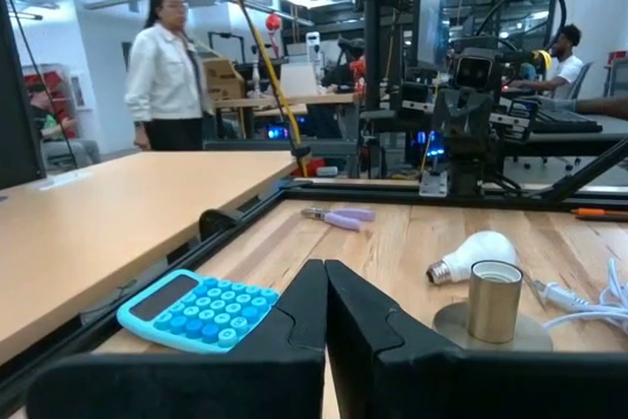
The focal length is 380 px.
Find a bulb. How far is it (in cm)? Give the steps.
Location: (489, 246)
Endpoints: (427, 270), (511, 243)
Span in pixels = √((511 - 427)² + (270 - 243)²) = 88 px
True span ≈ 10.1 cm
Depth = focal length × true span / span in pixels = 380 × 10.1 / 88 = 43.6 cm
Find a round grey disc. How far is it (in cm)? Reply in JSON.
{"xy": [532, 339], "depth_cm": 32.9}
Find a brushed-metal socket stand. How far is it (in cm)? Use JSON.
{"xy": [483, 324], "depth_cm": 32.7}
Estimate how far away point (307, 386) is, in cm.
3.6
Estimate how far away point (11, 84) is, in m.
1.095
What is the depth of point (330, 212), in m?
0.692
